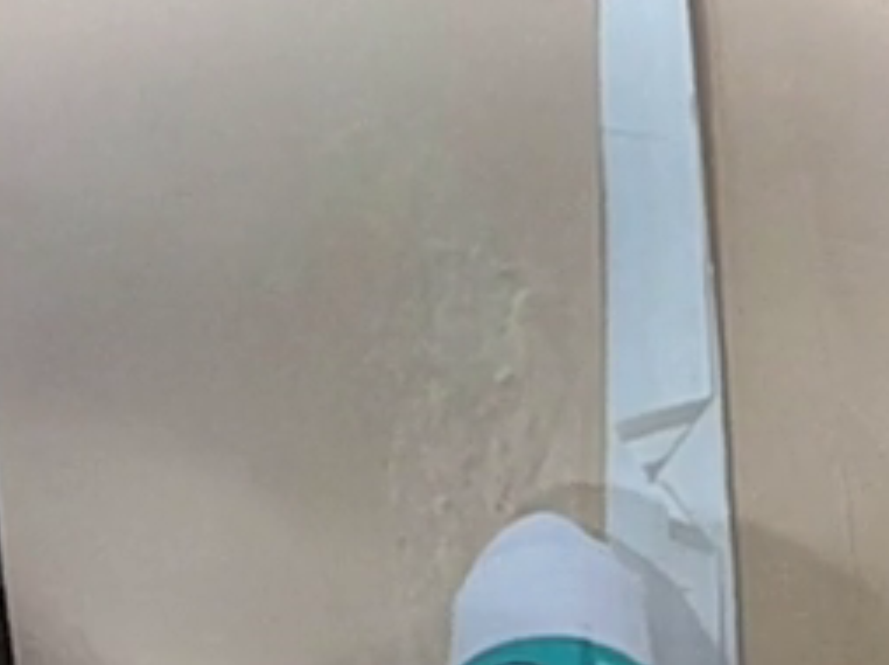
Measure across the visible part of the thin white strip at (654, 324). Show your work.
True size ≈ 1.2 cm
Edge pixels: (608, 327), (716, 320)
Size in pixels = √((716 - 608)² + (327 - 320)²) = 108 px
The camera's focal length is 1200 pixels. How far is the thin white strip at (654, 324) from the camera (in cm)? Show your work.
Depth = focal length × true size / size in pixels = 1200 × 1.2 / 108 = 13.3 cm
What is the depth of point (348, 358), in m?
0.142
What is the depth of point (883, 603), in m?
0.129
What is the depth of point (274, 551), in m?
0.141
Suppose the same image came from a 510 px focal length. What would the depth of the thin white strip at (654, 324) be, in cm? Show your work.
Depth = focal length × true size / size in pixels = 510 × 1.2 / 108 = 5.7 cm
